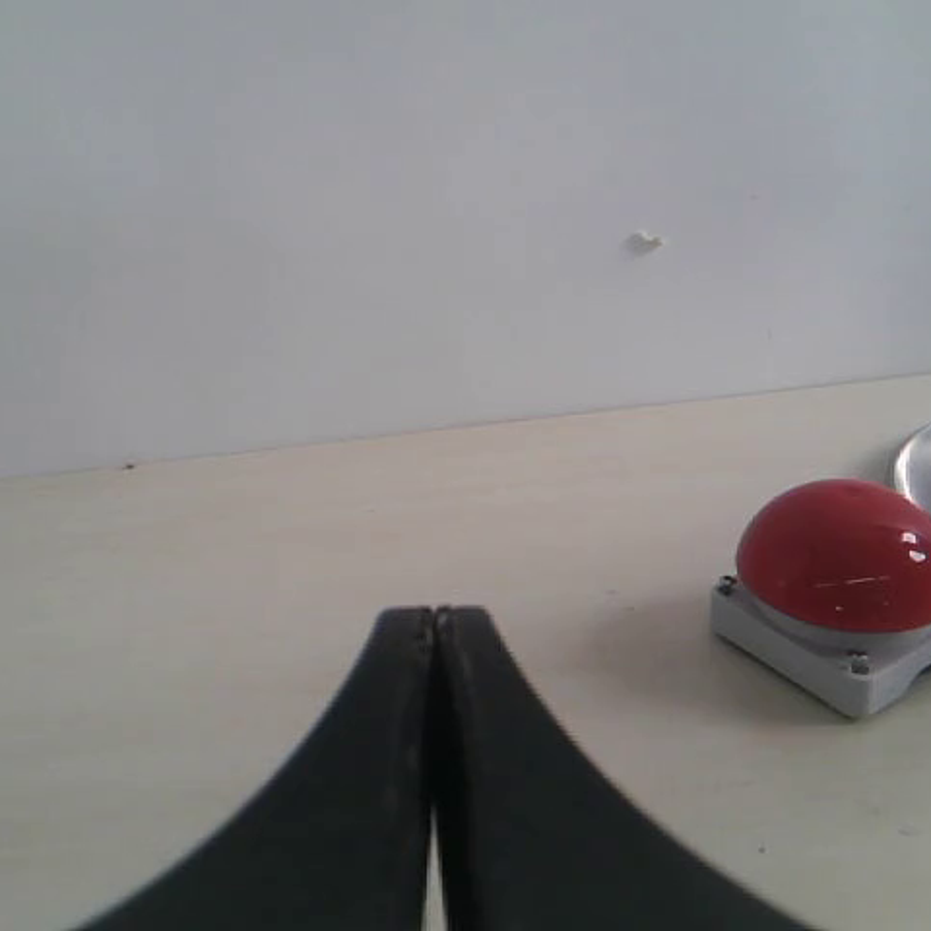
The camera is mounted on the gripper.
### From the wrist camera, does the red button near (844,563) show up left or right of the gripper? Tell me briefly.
Right, judging by the image.

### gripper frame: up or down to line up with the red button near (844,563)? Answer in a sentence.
Shift down.

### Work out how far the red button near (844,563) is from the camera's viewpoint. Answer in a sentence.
I'd estimate 40.0 centimeters.

